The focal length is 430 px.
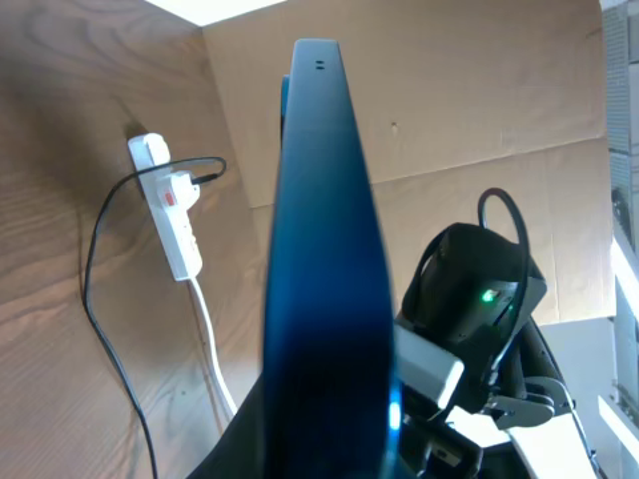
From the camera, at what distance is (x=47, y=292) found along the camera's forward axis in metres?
0.381

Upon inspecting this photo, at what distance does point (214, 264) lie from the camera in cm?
76.0

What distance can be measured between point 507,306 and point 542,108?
751 millimetres

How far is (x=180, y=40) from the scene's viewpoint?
80.5 cm

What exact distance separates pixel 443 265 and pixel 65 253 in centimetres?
35.3

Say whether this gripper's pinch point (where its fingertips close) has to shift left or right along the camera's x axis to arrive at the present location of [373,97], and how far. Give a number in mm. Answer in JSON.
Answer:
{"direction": "right", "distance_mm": 114}

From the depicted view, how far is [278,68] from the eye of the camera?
2.993 ft

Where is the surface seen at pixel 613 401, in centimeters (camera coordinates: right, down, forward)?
(234.8, 129.5, 346.4)

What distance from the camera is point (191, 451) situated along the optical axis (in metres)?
0.073

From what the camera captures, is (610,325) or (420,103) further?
(610,325)

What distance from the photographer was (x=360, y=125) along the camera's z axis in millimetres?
919

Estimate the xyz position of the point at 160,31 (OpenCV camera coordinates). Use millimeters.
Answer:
(-271, -355, 728)

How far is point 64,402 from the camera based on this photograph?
37.6 cm

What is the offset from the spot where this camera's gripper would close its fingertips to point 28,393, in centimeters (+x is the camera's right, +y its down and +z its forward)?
(-23.2, 9.1, 24.7)

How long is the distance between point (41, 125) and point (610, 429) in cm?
437.7

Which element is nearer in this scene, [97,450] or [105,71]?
[97,450]

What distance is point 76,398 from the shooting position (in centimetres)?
39.1

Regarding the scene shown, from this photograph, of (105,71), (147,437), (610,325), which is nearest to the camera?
(147,437)

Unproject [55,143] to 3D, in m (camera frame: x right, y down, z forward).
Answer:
(-0.266, -0.097, 0.428)

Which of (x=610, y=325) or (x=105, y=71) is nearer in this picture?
(x=105, y=71)

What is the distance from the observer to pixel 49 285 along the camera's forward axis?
15.21 inches

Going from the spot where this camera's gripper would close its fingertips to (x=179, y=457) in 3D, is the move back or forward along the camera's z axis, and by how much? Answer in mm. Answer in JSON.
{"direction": "back", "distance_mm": 28}

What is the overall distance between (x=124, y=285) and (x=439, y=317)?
375mm

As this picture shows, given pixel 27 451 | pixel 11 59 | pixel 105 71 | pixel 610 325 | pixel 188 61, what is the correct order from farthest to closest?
pixel 610 325 > pixel 188 61 > pixel 105 71 > pixel 11 59 > pixel 27 451

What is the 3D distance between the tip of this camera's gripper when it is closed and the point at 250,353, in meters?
0.784

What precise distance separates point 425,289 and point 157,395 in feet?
1.264

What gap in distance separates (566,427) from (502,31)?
29.46 inches
